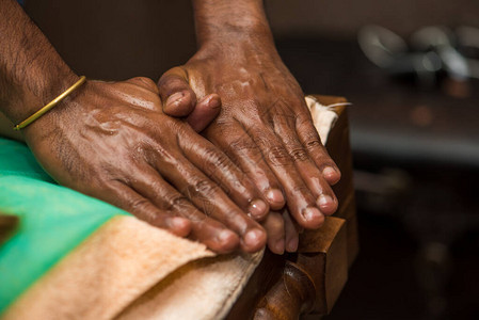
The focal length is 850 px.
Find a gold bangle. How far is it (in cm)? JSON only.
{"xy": [49, 105], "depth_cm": 61.0}
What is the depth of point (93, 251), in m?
0.500
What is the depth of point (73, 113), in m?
0.614
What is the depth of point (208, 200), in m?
0.584
